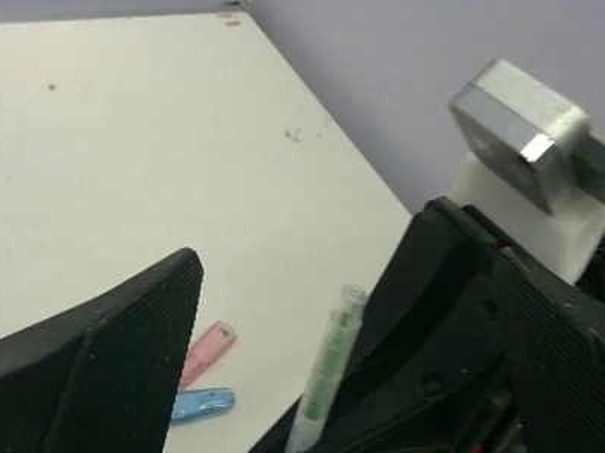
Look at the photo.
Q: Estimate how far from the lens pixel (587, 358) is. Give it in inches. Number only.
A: 3.4
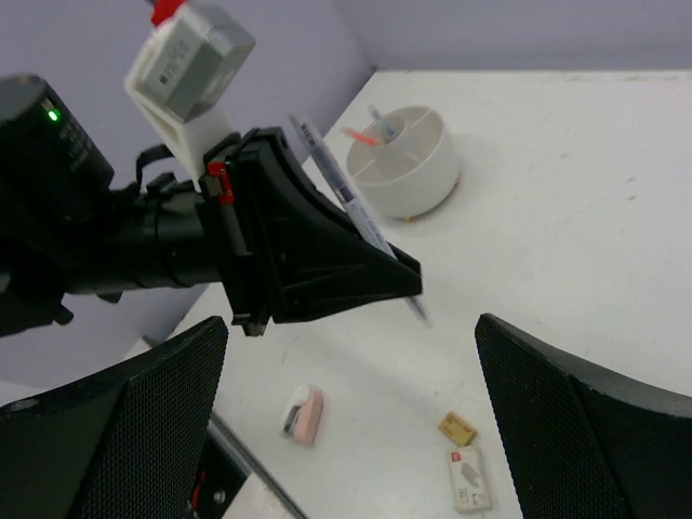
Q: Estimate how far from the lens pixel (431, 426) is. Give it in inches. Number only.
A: 17.6
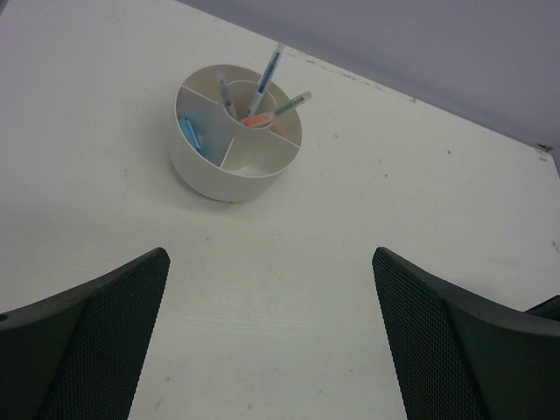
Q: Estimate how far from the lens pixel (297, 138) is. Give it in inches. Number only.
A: 15.9
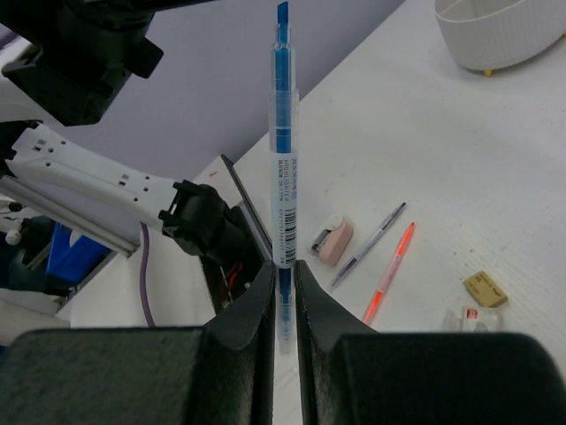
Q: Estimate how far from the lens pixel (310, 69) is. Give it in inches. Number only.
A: 29.2
